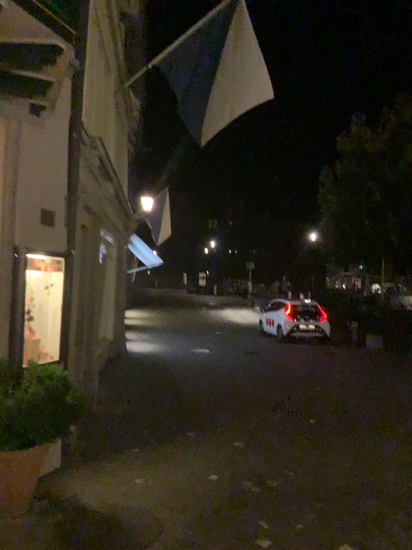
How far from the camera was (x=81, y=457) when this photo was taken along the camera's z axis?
445 centimetres

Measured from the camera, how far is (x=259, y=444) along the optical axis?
16.3 feet

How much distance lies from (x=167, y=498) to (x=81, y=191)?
295 centimetres

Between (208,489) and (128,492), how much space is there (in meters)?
0.65

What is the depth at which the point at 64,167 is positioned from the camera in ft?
13.5

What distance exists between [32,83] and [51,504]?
3059 millimetres

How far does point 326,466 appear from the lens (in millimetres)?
4441

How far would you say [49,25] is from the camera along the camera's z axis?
275 cm

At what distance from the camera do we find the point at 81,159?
4.49 m

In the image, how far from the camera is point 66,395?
324 cm

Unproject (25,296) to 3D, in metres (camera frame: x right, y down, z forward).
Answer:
(-1.49, 0.23, 3.83)

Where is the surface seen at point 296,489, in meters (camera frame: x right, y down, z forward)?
(0.77, 1.87, 3.91)

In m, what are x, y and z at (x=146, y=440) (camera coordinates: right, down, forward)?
(-0.64, 1.84, 4.95)

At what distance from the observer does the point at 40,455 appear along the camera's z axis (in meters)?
3.25

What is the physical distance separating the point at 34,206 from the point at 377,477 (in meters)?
3.88

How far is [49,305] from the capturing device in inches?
163
